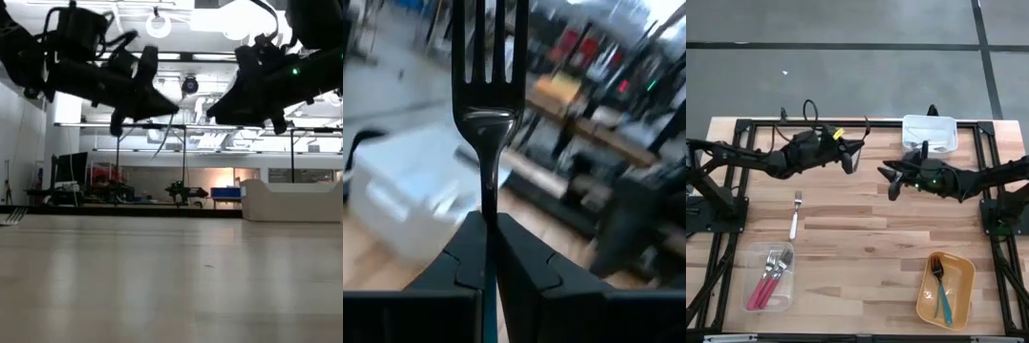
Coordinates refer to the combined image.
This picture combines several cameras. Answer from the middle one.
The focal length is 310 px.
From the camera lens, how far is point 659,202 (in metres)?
0.220

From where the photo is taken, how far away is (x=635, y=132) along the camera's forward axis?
5.505 feet

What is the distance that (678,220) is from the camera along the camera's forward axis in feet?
0.724

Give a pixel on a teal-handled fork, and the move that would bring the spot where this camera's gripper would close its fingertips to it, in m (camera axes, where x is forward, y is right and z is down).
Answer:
(488, 98), offset (-0.010, 0.000, -0.043)

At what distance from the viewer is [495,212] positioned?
0.331ft

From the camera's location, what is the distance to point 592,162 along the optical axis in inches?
10.50

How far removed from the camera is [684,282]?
173 mm

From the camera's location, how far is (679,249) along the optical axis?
21.5 centimetres

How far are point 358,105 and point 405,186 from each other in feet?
8.182

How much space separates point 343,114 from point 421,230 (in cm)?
238.5

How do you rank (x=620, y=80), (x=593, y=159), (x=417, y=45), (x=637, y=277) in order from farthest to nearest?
(x=417, y=45)
(x=620, y=80)
(x=637, y=277)
(x=593, y=159)

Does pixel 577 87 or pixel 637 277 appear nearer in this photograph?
pixel 637 277

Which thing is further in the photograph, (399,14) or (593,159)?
(399,14)

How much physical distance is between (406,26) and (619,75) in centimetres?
505.7

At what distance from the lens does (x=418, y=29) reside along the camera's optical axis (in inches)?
219.36

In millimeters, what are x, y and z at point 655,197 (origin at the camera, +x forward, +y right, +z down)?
(214, 89, 17)

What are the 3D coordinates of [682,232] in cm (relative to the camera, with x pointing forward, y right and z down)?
(21.7, 10.6, 4.0)

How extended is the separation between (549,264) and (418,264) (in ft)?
0.977
